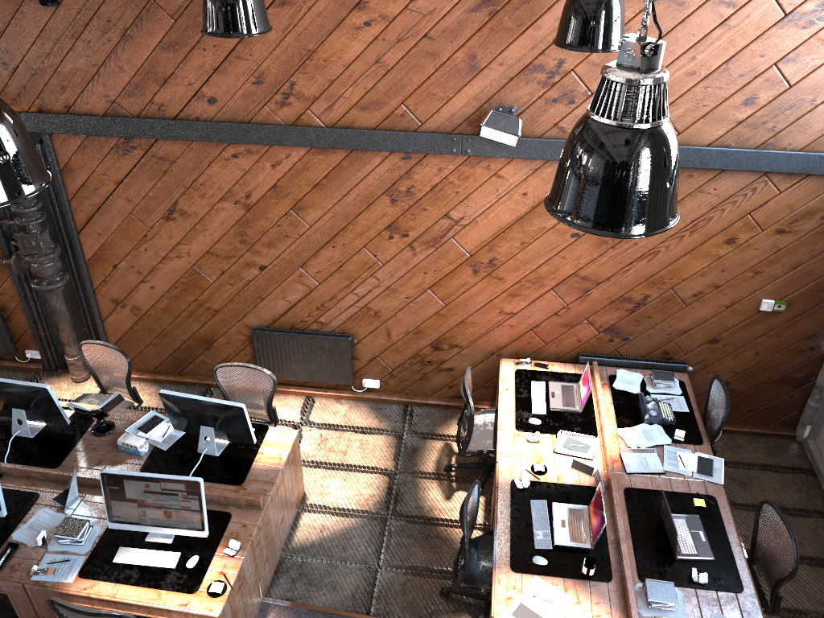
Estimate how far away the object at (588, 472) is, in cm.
554.7
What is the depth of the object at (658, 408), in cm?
613.6
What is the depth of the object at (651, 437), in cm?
593.3
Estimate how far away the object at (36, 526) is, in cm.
512.7
